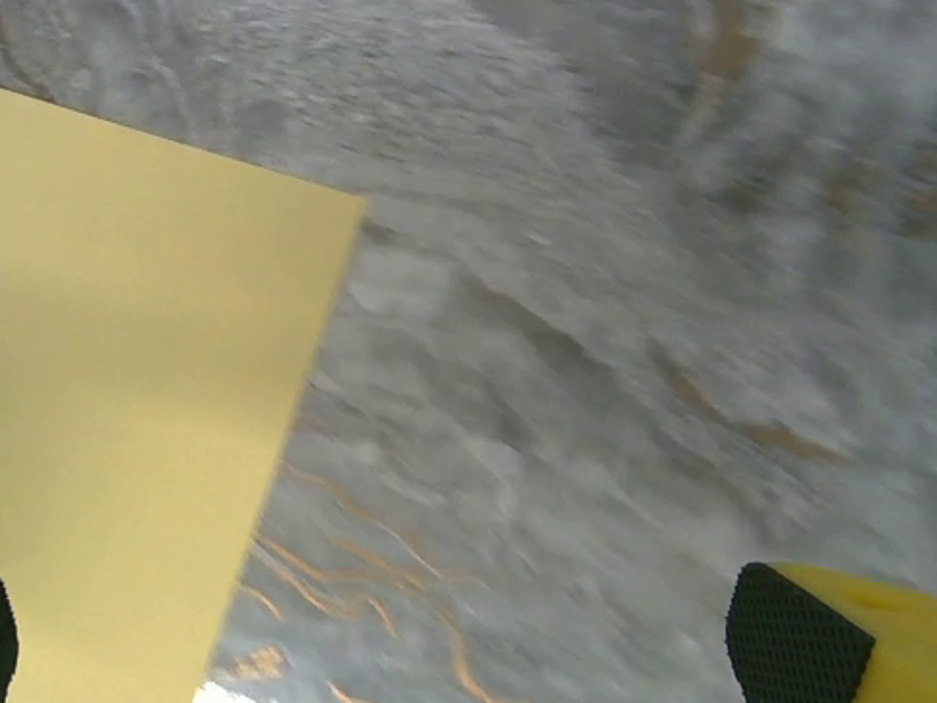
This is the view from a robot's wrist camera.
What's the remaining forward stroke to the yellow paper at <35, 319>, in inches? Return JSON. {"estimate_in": 3.9}
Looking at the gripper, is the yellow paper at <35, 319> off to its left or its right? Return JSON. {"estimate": "left"}
